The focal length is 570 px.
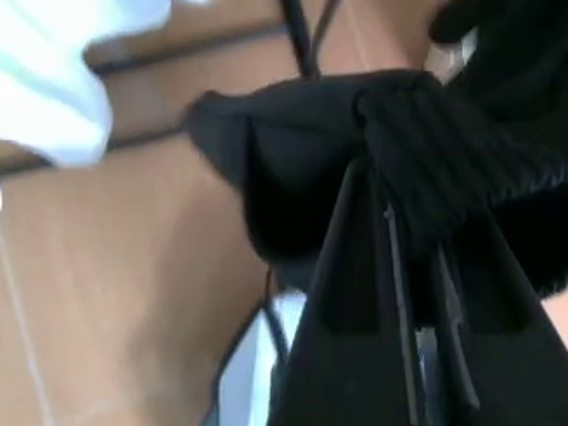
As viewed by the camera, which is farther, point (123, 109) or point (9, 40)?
point (123, 109)

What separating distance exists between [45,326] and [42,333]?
0.048ft

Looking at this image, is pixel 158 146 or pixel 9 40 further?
pixel 158 146

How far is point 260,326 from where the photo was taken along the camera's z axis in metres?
0.947

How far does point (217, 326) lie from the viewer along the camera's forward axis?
4.047 ft

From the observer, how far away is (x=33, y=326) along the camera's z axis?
1.204m

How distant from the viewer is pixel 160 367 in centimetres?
121.6

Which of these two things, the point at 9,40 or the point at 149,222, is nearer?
the point at 9,40

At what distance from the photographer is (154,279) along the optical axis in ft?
4.040

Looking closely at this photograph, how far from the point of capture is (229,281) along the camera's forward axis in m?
1.244

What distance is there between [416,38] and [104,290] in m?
0.906

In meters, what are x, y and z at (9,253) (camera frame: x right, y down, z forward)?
(-0.540, 0.080, 1.215)

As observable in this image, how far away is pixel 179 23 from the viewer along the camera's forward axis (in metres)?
1.301

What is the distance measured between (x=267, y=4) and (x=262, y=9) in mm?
18

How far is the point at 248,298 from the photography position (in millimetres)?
1246

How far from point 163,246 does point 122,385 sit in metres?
0.288

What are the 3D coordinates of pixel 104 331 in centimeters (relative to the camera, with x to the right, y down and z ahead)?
(-35.5, 24.0, 121.3)

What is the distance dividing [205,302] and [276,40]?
0.611 metres

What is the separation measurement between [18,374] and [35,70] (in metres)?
0.808

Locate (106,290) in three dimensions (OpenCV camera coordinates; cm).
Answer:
(-35.4, 15.7, 122.1)

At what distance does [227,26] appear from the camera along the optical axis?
1311mm
